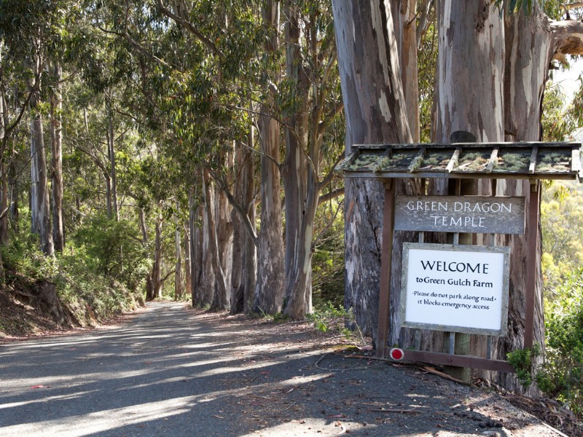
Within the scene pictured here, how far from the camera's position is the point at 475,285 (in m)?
6.20

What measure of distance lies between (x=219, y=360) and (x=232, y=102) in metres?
8.18

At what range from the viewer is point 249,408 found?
225 inches

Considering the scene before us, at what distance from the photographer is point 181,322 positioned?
20.6 m

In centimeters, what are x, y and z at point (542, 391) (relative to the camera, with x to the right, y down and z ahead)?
(267, 184, 704)

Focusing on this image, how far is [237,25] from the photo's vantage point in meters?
14.9

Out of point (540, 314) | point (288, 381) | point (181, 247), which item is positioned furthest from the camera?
point (181, 247)

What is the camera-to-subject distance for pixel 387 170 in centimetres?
629

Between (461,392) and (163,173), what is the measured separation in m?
18.0

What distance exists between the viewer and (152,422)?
17.3 ft

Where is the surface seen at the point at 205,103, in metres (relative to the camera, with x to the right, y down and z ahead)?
(-1.87, -2.50, 14.42)

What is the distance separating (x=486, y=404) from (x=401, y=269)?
1.49 metres

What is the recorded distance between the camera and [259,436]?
189 inches

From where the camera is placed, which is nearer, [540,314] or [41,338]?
[540,314]

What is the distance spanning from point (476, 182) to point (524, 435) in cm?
314

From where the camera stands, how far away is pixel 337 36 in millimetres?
8797

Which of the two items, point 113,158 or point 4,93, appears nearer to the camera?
point 4,93

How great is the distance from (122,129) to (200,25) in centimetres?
2031

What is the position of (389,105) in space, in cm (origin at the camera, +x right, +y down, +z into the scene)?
(121, -139, 819)

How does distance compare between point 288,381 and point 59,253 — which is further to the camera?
point 59,253

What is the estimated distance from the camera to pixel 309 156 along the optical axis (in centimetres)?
1569

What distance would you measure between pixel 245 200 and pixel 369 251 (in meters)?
12.4

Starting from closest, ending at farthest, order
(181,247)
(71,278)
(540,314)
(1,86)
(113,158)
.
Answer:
(540,314) < (1,86) < (71,278) < (113,158) < (181,247)
